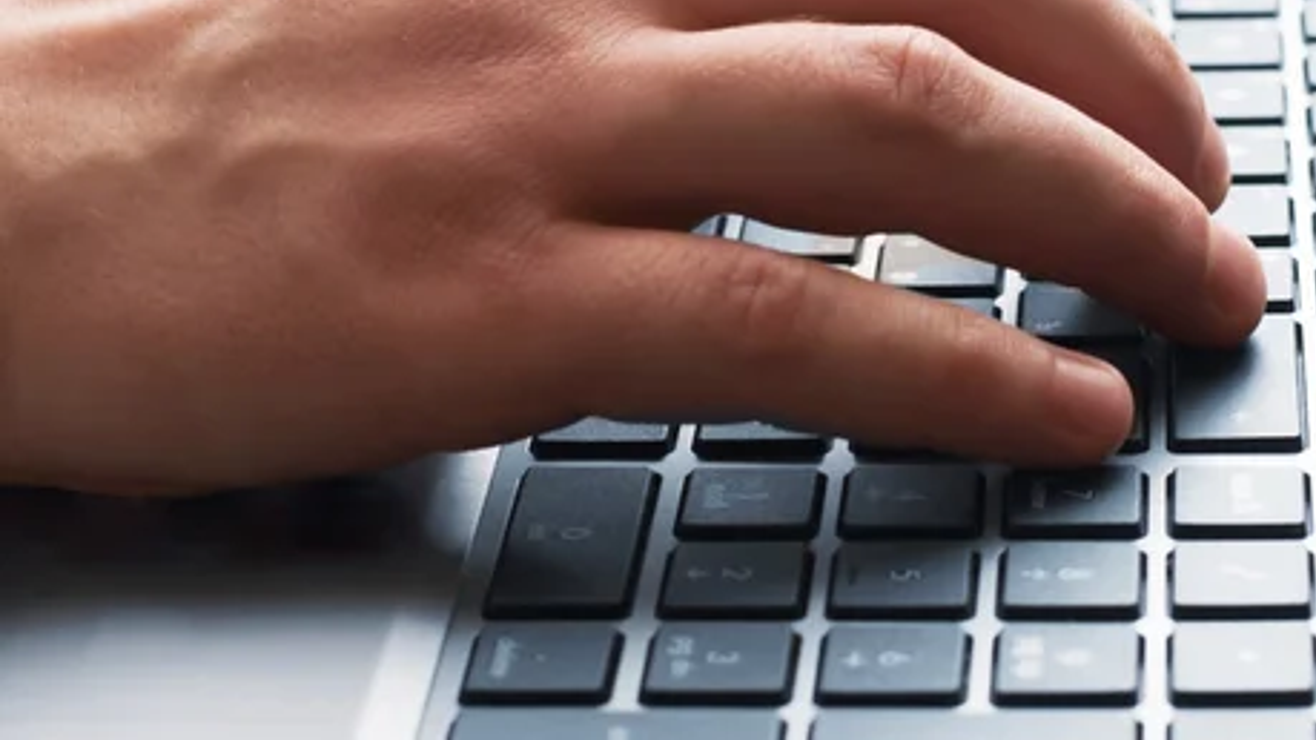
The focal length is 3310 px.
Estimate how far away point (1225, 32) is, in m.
0.41
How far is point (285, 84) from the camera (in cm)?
35.9
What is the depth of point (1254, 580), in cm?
33.4
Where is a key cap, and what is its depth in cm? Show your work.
Pixel: (571, 543)
Edge pixels: (506, 618), (640, 468)
Apparent size = √((640 - 506)² + (618 - 468)²) = 201 px
Real size ≈ 2.1 cm
Distance from the camera = focal length · real size / apparent size = 3310 · 2.1 / 201 = 34.6 cm
